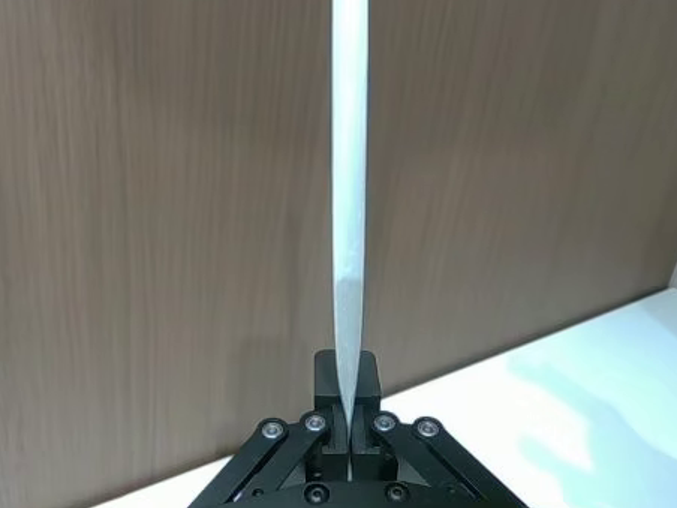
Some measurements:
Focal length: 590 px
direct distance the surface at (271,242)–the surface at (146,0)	14.2 centimetres
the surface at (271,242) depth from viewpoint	33.4 centimetres
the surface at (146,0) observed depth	24.2 centimetres
